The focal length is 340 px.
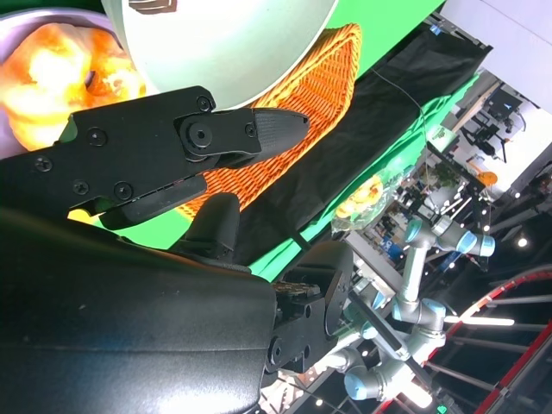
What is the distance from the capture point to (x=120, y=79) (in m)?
0.29

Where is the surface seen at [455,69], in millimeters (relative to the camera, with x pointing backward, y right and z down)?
(-1024, 541, -422)

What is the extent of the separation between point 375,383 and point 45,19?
5.668 feet

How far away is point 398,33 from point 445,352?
5.42 metres

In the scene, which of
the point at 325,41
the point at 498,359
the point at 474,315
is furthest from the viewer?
the point at 474,315

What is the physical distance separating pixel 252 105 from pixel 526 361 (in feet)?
14.19

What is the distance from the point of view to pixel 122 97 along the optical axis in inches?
11.90

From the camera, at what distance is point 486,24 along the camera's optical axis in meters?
2.22

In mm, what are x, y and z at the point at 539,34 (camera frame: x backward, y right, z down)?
(-2013, 1570, -1038)

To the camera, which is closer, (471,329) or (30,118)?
(30,118)

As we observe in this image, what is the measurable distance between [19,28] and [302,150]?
38.0cm

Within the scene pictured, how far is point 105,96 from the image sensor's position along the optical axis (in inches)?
11.50

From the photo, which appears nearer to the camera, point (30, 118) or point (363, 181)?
point (30, 118)

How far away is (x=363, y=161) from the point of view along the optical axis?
0.96 m

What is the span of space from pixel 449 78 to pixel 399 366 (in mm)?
1296

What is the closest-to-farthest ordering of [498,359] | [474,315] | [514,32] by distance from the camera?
[514,32] < [498,359] < [474,315]

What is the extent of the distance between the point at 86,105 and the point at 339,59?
318 millimetres

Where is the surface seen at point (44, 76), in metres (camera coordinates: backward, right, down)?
(-0.233, -0.166, -0.091)

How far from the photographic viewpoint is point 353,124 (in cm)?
100.7

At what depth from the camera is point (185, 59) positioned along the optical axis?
30.2 centimetres

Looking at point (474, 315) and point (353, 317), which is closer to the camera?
point (353, 317)

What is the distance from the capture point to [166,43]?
28.8 cm

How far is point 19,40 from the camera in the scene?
0.23m
